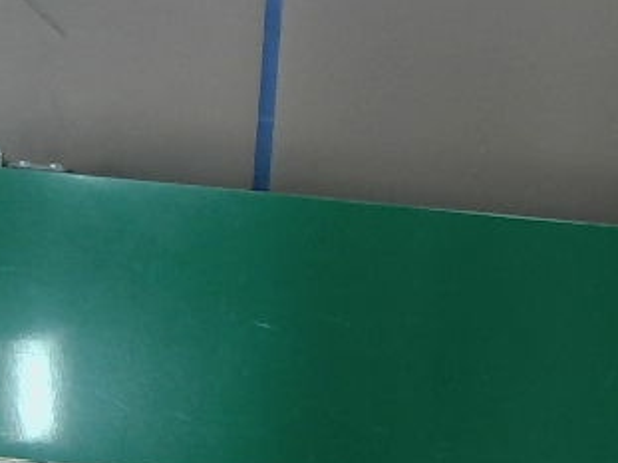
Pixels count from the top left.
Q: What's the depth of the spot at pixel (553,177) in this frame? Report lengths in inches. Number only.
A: 21.7
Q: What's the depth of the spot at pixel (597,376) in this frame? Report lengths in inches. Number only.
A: 18.6
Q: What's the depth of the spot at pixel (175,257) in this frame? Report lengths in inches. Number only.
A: 18.3
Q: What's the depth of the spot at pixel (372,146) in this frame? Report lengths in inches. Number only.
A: 21.5
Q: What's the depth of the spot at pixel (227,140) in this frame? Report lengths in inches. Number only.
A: 21.3
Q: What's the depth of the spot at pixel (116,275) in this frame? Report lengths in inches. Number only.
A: 18.2
